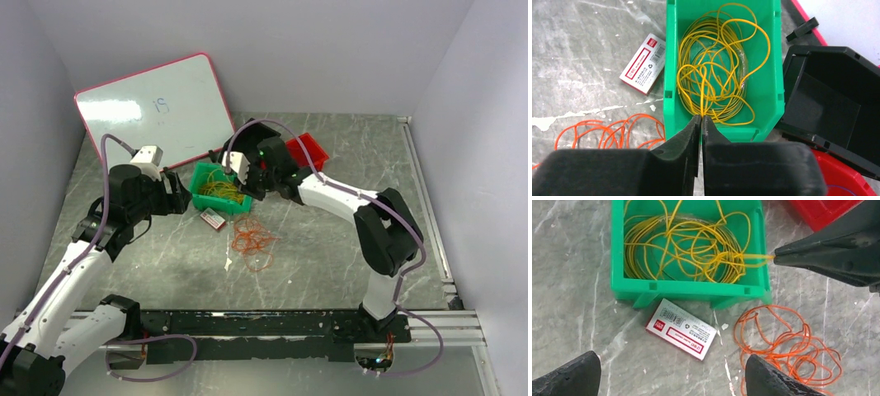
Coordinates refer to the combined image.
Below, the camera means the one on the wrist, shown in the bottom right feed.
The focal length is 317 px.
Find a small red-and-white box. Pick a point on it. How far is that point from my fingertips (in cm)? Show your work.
Where the fingertips would meet: at (671, 357), depth ≈ 14.9 cm
Small red-and-white box: at (681, 329), depth ≈ 33.4 cm
Forward = object depth - fingertip depth = 33.4 - 14.9 = 18.5 cm
Right of the fingertips ≈ 0.3 cm
Down from the fingertips ≈ -0.8 cm
Total distance = √(forward² + right² + down²) = √(18.5² + 0.3² + (-0.8)²) = 18.5 cm
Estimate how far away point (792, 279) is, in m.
0.407
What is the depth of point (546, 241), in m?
0.323
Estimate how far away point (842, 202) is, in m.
0.381
